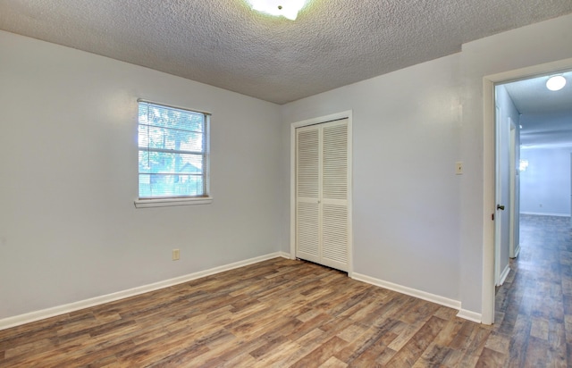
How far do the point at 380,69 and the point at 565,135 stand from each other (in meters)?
7.10

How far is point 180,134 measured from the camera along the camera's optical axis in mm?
3229

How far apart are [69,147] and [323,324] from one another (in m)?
2.77

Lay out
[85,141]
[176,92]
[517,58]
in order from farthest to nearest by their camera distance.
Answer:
1. [176,92]
2. [85,141]
3. [517,58]

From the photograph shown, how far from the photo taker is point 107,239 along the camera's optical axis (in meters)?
2.69

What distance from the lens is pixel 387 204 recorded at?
307 centimetres

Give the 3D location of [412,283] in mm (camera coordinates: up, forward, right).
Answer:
(-1057, 2861, 1342)

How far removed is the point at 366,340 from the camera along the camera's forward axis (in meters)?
2.04

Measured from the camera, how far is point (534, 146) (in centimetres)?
893

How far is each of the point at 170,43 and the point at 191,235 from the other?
209cm

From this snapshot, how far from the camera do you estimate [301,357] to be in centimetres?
185

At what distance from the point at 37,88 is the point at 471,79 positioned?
3.77m

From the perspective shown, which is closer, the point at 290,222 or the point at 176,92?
the point at 176,92

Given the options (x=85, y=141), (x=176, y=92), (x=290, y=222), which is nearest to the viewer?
(x=85, y=141)

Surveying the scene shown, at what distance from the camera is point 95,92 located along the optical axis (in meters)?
2.62

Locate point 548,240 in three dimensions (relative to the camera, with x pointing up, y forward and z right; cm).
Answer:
(-113, 538, 524)

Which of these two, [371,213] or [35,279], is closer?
[35,279]

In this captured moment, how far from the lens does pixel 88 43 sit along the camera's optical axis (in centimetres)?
240

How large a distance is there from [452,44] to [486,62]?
320 mm

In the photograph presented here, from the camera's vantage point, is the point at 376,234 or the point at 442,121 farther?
the point at 376,234

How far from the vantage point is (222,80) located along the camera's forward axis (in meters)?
3.29

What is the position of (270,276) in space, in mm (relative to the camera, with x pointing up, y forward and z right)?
(-1169, 3408, -198)

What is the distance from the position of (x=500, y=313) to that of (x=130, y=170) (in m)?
3.84
